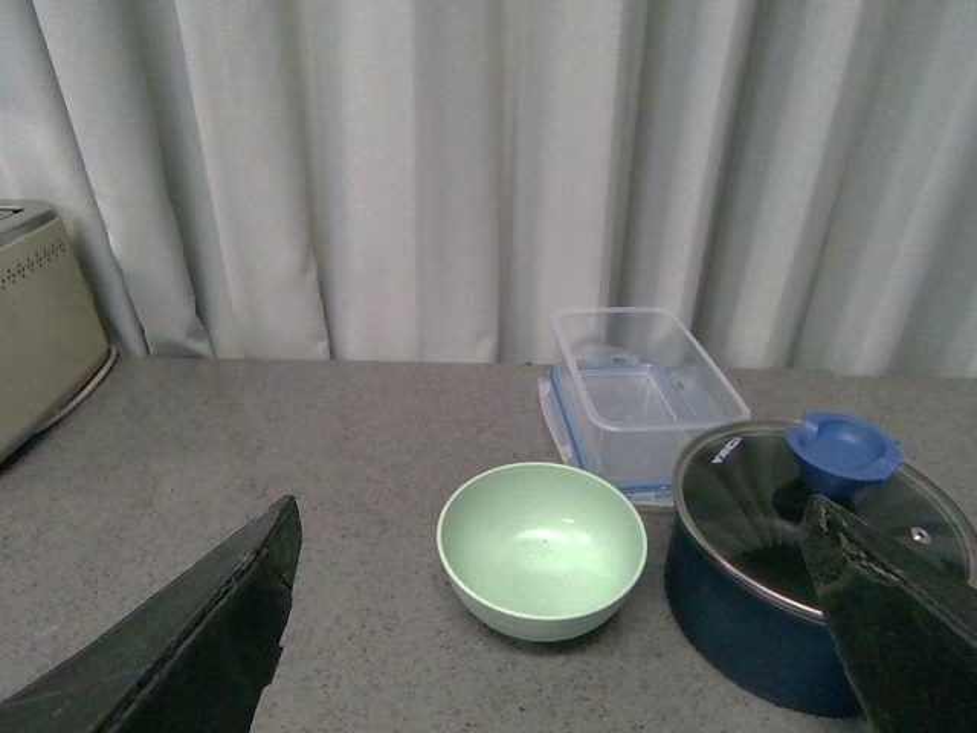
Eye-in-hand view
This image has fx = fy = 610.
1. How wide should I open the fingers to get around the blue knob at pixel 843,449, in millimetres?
Approx. 51 mm
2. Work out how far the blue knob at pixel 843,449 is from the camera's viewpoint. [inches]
Approx. 13.5 in
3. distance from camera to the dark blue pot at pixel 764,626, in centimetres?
Approx. 32.4 cm
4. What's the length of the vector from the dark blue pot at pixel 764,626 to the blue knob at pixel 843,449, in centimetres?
Approx. 10.9 cm
